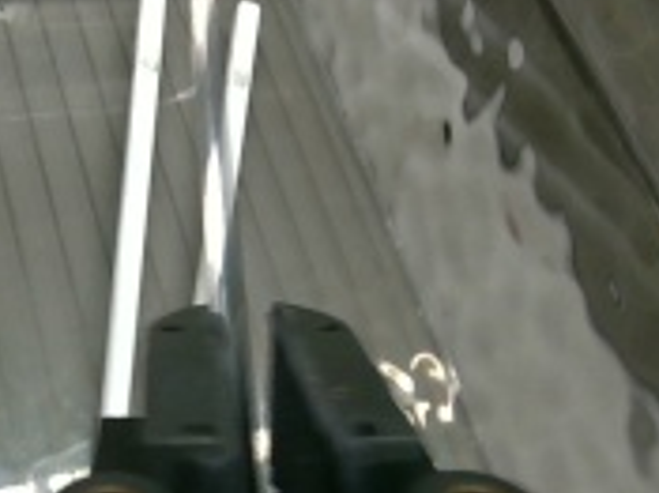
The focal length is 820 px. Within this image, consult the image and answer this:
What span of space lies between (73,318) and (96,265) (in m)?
0.015

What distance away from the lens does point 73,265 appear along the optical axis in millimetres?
189

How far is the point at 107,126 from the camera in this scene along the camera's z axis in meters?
0.212

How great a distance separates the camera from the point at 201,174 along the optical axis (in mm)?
216

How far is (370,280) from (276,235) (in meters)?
0.027

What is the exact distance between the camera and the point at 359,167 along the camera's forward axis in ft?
0.771

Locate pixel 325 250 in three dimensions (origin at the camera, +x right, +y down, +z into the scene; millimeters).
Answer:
(-2, 1, 218)

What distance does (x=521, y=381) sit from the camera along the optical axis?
19.6 centimetres

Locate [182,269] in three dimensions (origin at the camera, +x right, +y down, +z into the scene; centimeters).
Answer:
(-3.6, 0.6, 19.9)

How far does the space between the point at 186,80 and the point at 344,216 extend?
0.058 metres

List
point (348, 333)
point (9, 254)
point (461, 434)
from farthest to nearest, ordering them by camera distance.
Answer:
point (461, 434)
point (9, 254)
point (348, 333)

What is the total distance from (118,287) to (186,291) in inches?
0.66

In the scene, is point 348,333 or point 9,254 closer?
point 348,333

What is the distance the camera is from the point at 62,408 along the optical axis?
6.72 inches

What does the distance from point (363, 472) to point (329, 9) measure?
0.191 metres

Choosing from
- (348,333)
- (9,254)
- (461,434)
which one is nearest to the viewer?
(348,333)

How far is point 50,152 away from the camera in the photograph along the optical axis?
0.202 meters

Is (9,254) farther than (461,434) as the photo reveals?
No

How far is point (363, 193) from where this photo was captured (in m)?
0.231

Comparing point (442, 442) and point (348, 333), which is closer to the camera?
point (348, 333)

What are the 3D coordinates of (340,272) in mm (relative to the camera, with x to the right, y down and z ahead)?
(2, 7, 217)

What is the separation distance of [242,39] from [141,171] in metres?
0.058

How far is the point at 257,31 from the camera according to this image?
249 millimetres
